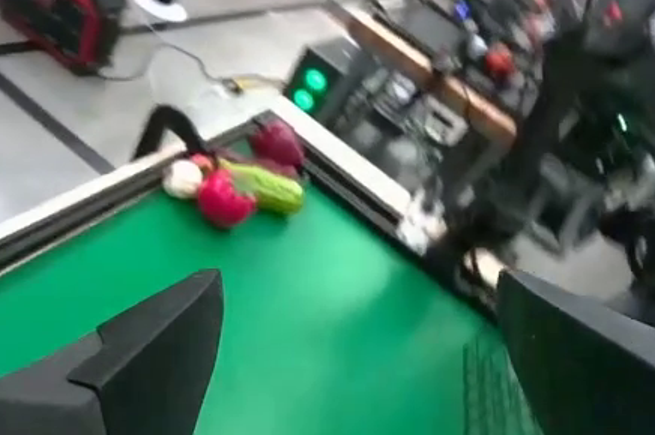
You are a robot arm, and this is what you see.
Across, is the pepper at [226, 204] bigger than 4in?
No

